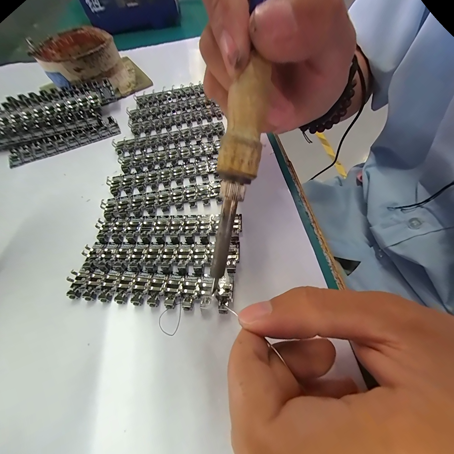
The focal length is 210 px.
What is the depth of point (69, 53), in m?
0.227
